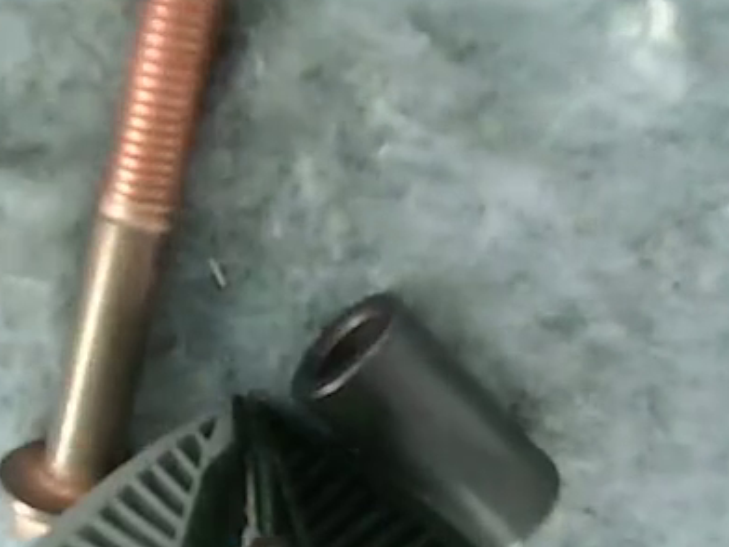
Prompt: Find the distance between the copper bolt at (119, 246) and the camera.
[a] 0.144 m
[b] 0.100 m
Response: b

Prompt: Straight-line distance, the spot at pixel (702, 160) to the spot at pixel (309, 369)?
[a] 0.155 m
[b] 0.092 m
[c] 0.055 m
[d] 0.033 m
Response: c

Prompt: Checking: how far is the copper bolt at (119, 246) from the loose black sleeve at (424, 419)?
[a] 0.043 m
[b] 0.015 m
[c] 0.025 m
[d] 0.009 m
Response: a

